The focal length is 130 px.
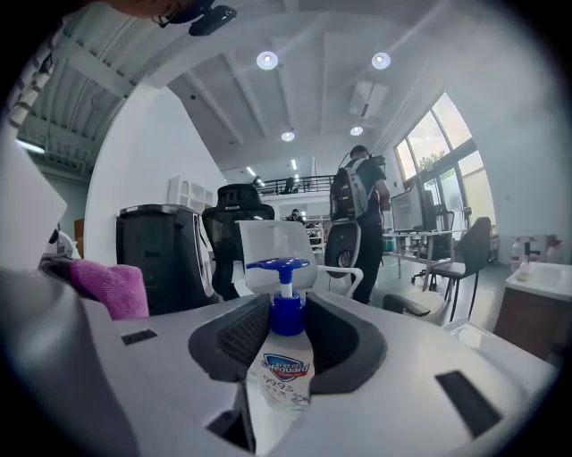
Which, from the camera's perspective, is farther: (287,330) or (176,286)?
(176,286)

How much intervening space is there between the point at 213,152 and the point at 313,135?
4537 mm

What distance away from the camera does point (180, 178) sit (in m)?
1.841

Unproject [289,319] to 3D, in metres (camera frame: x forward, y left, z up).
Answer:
(0.091, -0.002, -0.070)

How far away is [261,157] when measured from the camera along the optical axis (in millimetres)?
5608

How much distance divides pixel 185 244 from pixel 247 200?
0.566 metres

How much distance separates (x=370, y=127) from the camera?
3996mm

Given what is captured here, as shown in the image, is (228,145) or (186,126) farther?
(228,145)

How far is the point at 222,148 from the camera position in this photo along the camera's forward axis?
5.247 m

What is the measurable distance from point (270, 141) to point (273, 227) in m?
5.826

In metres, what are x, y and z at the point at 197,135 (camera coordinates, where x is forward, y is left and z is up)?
(2.416, 2.036, 2.130)

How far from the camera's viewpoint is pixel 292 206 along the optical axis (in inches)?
217.15

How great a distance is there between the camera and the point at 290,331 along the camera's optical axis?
89mm

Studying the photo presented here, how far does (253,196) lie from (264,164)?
5.709 meters

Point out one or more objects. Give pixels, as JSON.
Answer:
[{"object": "cloth", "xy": [109, 288]}, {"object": "clear soap dispenser", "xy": [284, 362]}]

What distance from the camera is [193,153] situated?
7.682ft

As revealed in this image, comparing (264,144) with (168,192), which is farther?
(264,144)

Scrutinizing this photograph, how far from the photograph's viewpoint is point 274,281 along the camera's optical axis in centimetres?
69.9
